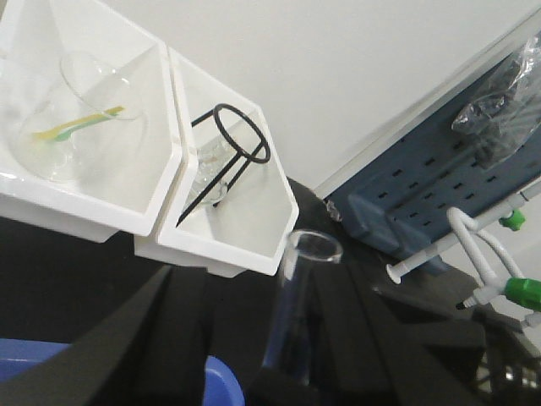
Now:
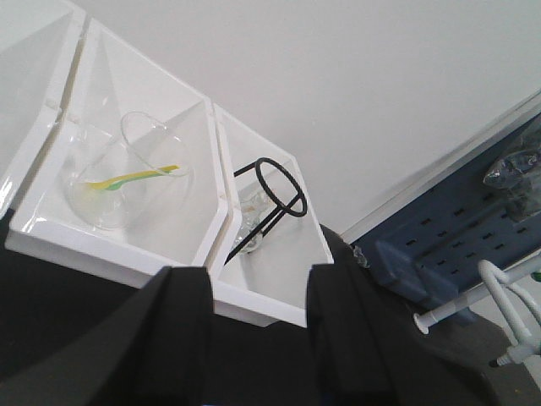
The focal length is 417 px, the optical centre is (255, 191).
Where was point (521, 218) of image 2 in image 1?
[490, 164]
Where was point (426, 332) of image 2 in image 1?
[398, 282]
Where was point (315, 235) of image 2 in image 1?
[281, 184]
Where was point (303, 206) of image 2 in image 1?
[267, 154]
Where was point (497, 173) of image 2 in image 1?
[465, 118]
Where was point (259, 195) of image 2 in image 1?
[221, 144]
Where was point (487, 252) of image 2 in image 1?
[458, 202]
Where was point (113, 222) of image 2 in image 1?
[64, 173]
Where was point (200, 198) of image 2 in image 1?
[154, 144]
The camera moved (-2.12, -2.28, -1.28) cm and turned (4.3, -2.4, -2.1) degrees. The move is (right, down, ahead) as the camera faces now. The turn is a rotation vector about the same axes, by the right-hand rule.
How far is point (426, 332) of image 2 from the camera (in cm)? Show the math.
In image 1: (398, 282)
Lens distortion: small
Without the rotation = (398, 282) rotated by (-4.3, 2.4, 2.1) degrees = (417, 323)
Parallax in x = 417 - 426 = -9 px, too small to triangulate
Depth by eye ≈ 84.2 cm
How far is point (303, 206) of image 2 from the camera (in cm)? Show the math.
In image 1: (267, 154)
Lens distortion: small
Without the rotation = (267, 154) rotated by (-4.3, 2.4, 2.1) degrees = (285, 186)
Parallax in y = 186 - 206 = -20 px
Pixels from centre = 186 - 191 = -5 px
Depth = (focal length * move down - pixels from centre * move ahead) / parallax = (417 * (-2.28) - (-5) * (-1.28)) / (-20) = (-950.76 - 6.4) / (-20) = -957.16 / (-20) = 47.9 cm
